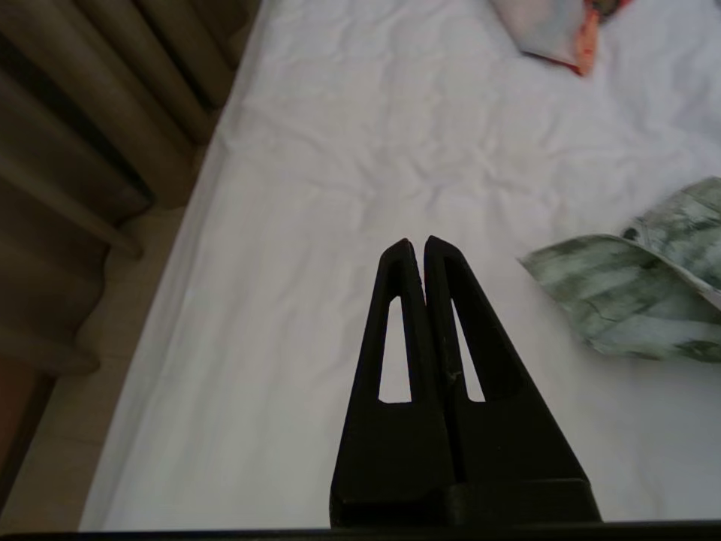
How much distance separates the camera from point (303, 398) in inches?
17.68

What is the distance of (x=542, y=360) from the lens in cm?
41.3

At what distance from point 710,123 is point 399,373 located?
399 millimetres

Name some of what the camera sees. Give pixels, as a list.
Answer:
- shirt (707, 286)

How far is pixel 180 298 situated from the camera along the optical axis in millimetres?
529

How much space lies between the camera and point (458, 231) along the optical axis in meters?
0.487

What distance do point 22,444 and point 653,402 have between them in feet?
4.341

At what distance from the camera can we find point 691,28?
53.1 cm

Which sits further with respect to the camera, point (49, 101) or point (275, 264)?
point (49, 101)

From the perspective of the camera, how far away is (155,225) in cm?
139.8

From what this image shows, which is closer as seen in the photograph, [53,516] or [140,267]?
[53,516]

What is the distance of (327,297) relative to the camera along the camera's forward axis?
488mm

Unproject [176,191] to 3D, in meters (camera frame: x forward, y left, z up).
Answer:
(1.333, 0.496, 0.213)

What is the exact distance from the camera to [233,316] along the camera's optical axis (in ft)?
1.648

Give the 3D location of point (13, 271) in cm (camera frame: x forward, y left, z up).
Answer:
(107.6, 75.1, -0.3)

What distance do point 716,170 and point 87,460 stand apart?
1295mm

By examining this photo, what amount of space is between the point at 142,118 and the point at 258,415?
0.946 m

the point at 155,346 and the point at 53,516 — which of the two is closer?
the point at 155,346
